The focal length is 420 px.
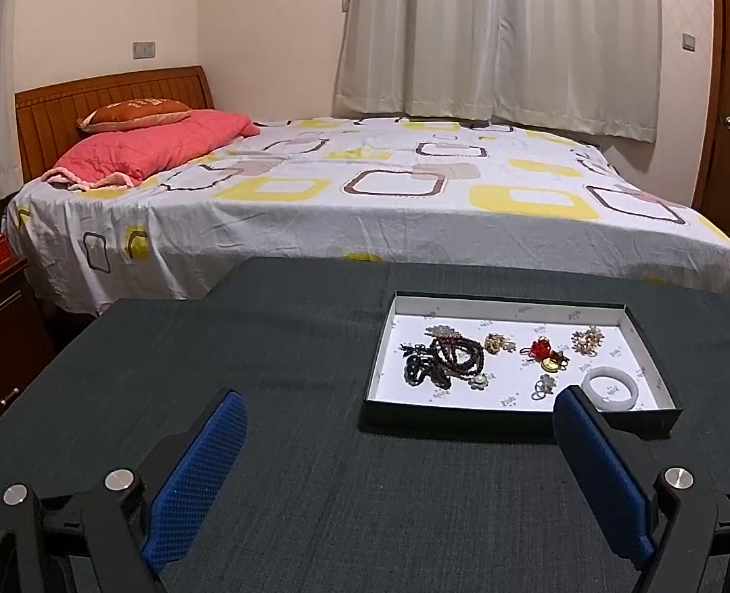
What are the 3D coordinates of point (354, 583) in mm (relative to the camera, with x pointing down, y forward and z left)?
(212, 255, 13)

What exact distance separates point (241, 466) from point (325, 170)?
862mm

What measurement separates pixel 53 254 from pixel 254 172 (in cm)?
65.4

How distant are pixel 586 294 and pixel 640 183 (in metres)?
1.775

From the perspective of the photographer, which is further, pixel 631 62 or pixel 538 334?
pixel 631 62

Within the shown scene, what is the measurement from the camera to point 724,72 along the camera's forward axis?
53.84 inches

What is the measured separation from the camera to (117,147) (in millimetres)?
1135

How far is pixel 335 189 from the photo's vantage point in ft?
2.931

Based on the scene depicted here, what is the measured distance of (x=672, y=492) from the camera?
0.060 meters

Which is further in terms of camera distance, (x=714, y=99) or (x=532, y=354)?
(x=714, y=99)

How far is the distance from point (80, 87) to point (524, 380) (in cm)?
181.1

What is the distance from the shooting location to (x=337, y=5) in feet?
5.810

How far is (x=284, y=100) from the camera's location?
2.080m

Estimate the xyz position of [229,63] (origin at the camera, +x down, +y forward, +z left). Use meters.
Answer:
(-1.303, 2.022, 0.798)

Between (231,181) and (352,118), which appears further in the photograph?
(352,118)

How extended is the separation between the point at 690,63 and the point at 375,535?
8.162ft

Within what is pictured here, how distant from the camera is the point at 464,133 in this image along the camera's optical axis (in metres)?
1.654

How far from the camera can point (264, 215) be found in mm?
815

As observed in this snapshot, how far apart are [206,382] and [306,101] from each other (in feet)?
6.485

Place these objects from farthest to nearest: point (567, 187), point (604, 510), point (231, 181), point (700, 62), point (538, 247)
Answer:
point (700, 62) → point (231, 181) → point (567, 187) → point (538, 247) → point (604, 510)

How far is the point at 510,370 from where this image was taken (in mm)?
452

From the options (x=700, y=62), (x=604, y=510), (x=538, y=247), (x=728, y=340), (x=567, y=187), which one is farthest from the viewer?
(x=700, y=62)

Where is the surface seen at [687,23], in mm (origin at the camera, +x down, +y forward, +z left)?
(-1434, 1329, -1657)
